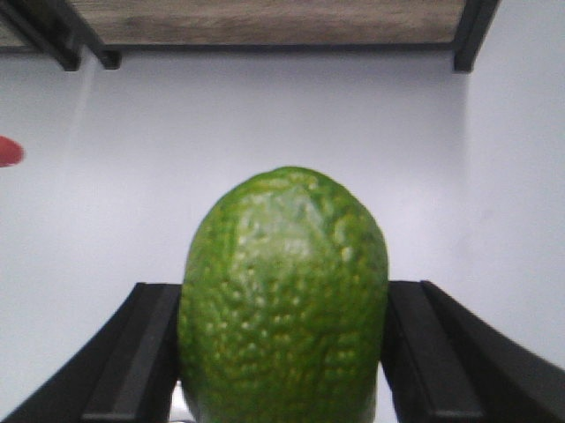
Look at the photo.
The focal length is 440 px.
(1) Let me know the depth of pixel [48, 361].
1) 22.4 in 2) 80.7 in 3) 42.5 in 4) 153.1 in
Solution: 3) 42.5 in
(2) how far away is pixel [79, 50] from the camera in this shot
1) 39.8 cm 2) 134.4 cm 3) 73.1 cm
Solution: 2) 134.4 cm
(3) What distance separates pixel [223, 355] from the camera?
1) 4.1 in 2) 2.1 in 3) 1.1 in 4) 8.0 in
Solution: 1) 4.1 in
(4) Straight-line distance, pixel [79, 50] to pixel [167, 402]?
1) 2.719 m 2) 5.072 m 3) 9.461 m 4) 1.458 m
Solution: 4) 1.458 m
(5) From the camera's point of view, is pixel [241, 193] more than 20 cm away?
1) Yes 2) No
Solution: 2) No
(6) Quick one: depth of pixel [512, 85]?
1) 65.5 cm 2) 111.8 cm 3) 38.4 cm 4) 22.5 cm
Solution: 2) 111.8 cm
